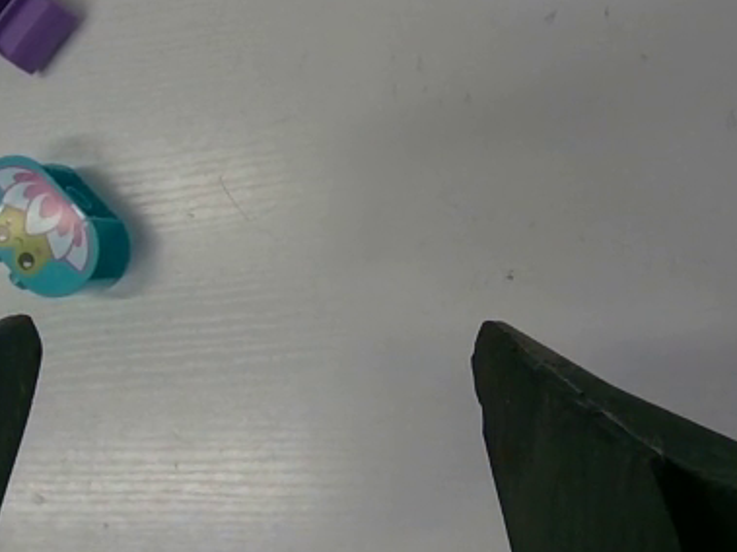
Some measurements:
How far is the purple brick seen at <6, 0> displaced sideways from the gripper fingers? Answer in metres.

0.109 metres left

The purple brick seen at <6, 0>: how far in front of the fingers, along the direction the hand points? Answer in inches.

around 7.7 inches

